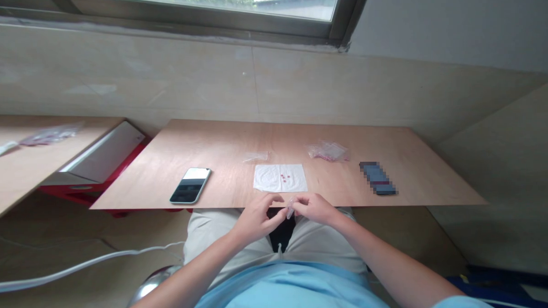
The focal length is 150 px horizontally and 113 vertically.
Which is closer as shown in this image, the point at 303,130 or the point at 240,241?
the point at 240,241

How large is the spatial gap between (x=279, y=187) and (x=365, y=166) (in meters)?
0.339

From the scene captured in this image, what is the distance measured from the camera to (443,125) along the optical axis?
654 mm

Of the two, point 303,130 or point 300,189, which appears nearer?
point 300,189

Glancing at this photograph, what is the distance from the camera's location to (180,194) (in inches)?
18.26

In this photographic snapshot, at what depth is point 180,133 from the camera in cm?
68.9

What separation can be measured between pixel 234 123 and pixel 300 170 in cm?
45.2

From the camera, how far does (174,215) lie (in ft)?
3.090

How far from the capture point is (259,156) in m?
0.579

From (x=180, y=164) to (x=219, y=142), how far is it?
17.5cm

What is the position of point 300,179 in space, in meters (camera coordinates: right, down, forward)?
(0.094, 0.117, 0.507)

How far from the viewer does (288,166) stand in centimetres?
54.7

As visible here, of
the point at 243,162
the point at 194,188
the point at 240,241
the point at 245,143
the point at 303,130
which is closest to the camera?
the point at 240,241

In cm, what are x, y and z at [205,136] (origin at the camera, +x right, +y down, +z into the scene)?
(-29.0, -9.8, 67.8)

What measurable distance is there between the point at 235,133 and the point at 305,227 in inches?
22.10

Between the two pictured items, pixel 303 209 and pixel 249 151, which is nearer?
pixel 303 209

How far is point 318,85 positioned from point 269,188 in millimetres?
531

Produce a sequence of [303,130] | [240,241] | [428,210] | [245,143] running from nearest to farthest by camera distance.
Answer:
[240,241] < [245,143] < [303,130] < [428,210]

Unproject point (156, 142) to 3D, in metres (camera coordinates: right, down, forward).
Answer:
(-0.462, -0.062, 0.646)

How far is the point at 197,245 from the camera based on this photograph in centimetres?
39.2

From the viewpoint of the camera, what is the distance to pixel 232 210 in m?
0.452

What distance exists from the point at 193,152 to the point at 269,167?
0.989 feet

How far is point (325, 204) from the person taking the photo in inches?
13.09
